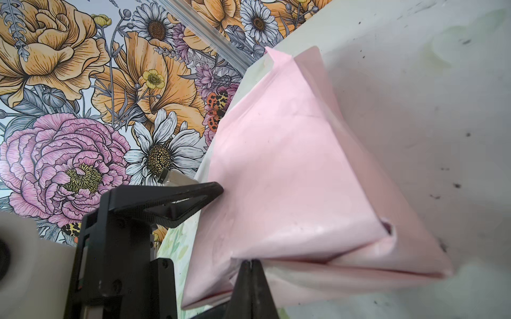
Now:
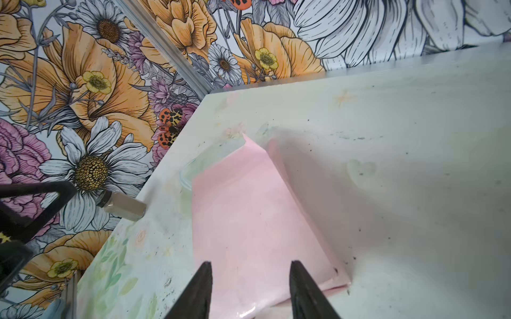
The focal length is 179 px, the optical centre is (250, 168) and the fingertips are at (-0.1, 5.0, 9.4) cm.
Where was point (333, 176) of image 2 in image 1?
[410, 72]
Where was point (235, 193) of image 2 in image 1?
[256, 121]
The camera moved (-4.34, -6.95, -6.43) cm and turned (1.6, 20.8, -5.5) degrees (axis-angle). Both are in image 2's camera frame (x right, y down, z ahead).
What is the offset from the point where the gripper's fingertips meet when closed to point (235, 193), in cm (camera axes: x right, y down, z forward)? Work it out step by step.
Same point in image 1: (256, 121)
Lens distortion: small
Without the rotation = (256, 121) rotated by (-1.6, -20.8, 5.5) degrees = (194, 122)
Disparity in y = 122 - 193 = -71 px
Pixels from centre = 122 - 168 = -46 px
Depth = (focal length · move down - pixels from centre · move ahead) / disparity = (179 · (-6.95) - (-46) · (-6.43)) / (-71) = (-1244.05 - 295.78) / (-71) = -1539.83 / (-71) = 21.7 cm
Right of the camera ≈ -1.8 cm
Down from the camera ≈ 2.8 cm
From the fingertips = (right, down, depth) - fingertips = (-1.8, 2.8, 21.7) - (-0.1, 5.0, 9.4) = (-1.7, -2.2, 12.3) cm
Between the fingers? no
